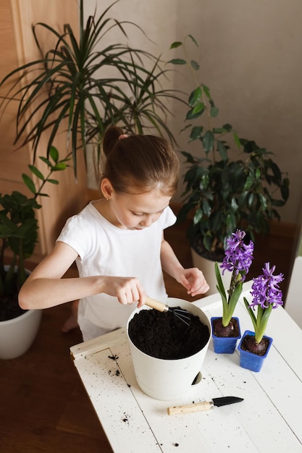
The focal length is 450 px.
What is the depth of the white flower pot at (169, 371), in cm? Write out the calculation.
Edge pixels: (169, 297), (169, 401)
Real span: about 21.9 cm
Apparent span = 401 - 297 = 104 px
Depth = focal length * real span / apparent span = 450 * 21.9 / 104 = 94.8 cm
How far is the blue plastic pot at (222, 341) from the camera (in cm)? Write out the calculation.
Edge pixels: (221, 317), (221, 354)
Real span: about 9.0 cm
Apparent span = 354 - 317 = 37 px
Depth = focal length * real span / apparent span = 450 * 9.0 / 37 = 109.5 cm
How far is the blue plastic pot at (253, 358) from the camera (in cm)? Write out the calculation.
Edge pixels: (264, 335), (251, 371)
Real span: about 9.1 cm
Apparent span = sqrt((264 - 251)^2 + (371 - 335)^2) = 38 px
Depth = focal length * real span / apparent span = 450 * 9.1 / 38 = 107.8 cm
